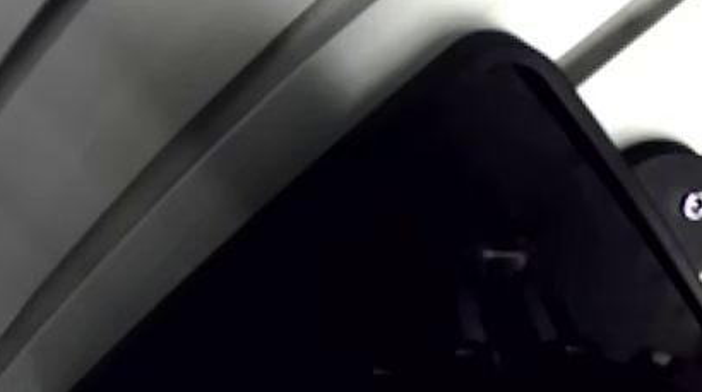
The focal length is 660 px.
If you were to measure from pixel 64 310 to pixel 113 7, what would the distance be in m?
0.092

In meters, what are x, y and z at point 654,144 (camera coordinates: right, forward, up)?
(0.082, 0.164, 0.015)

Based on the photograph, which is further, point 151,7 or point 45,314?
point 45,314

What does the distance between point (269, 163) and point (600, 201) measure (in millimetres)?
86

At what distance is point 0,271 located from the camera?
0.585 ft

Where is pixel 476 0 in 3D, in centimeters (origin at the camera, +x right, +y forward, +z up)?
(3.0, 15.3, 4.8)

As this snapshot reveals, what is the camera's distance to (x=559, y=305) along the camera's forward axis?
174mm

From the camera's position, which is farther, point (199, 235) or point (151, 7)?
point (199, 235)

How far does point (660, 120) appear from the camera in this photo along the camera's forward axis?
16.4 centimetres

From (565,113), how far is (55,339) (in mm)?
162

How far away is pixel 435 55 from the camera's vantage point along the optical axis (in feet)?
0.517

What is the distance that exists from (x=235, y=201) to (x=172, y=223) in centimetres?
1.9

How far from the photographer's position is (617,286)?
0.172 m

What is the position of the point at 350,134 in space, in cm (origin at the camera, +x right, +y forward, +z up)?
(0.0, 16.0, 1.5)

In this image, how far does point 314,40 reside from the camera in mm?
158

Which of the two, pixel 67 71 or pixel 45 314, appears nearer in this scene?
pixel 67 71

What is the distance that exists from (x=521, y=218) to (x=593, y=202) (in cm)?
2.0

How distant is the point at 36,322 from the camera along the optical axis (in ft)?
0.622

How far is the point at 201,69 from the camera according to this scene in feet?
0.517

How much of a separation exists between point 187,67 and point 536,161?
0.089 meters

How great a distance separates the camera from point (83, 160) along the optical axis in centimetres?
16.5
